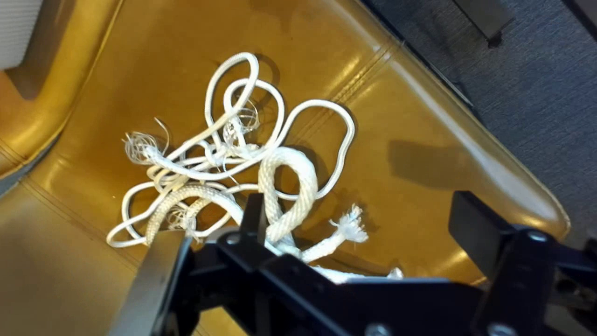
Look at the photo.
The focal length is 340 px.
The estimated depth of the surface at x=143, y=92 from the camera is 14.5 in.
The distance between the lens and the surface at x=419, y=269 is 14.5 in.
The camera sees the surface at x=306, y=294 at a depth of 3.2 in.
